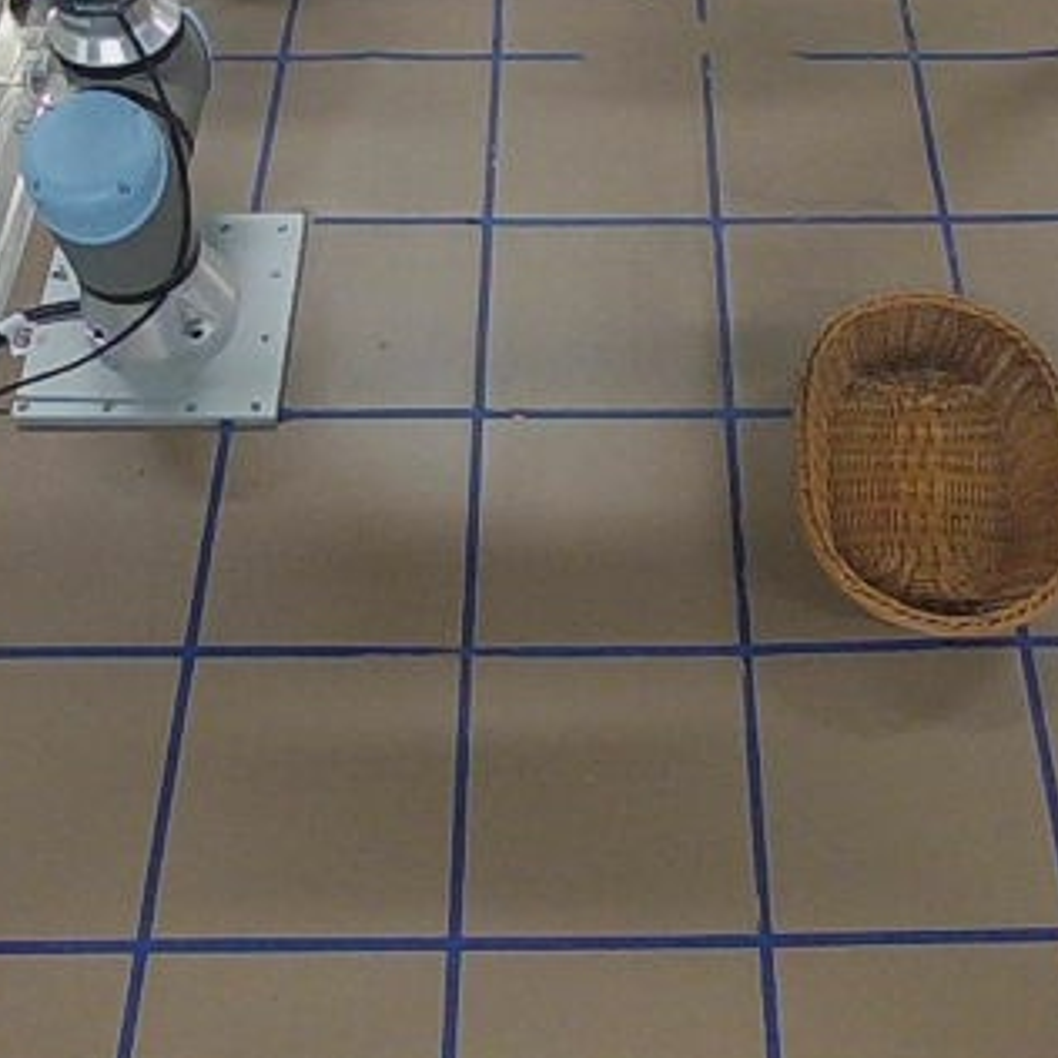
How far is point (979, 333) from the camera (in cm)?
115.4
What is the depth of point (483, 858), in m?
0.979
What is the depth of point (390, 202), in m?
1.313
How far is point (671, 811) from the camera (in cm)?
99.5
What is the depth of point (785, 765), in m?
1.014
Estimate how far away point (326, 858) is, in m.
0.979
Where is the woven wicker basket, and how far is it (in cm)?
(959, 406), 116.2 cm
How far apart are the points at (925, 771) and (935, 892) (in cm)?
9.5
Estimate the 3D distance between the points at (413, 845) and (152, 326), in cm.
53.2
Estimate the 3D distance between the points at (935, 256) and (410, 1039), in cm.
88.3
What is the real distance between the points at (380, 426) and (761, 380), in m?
0.370
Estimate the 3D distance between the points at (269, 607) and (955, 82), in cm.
94.5
